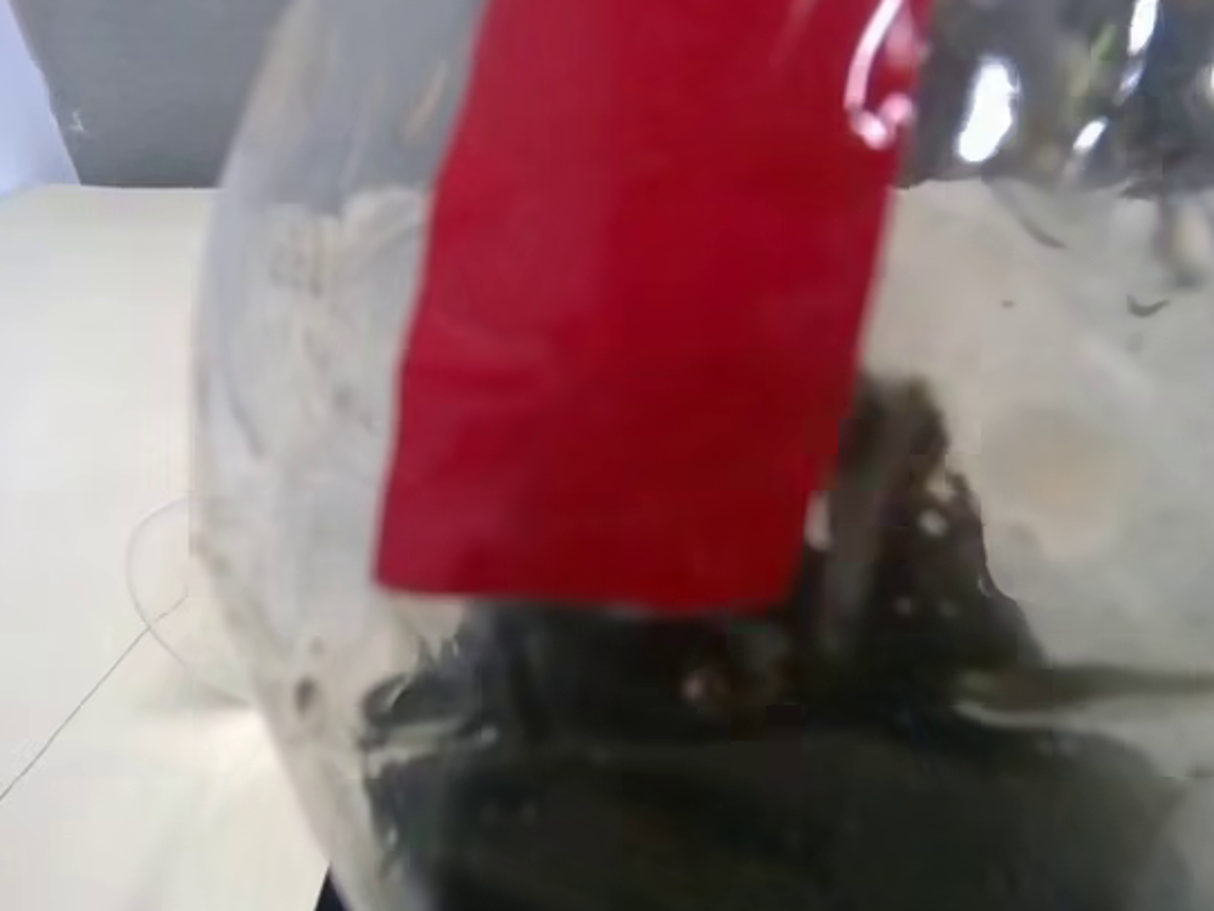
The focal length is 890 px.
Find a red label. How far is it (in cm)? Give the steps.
Pixel: (659, 202)
Endpoints: (432, 208), (868, 292)
Size in the image = sqrt((868 - 432)^2 + (292 - 208)^2) = 444 px
Actual size: about 6.4 cm
Depth = focal length * actual size / size in the image = 890 * 6.4 / 444 = 12.8 cm
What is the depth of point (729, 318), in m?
0.117
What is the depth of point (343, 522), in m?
0.136
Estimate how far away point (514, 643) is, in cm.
11.0
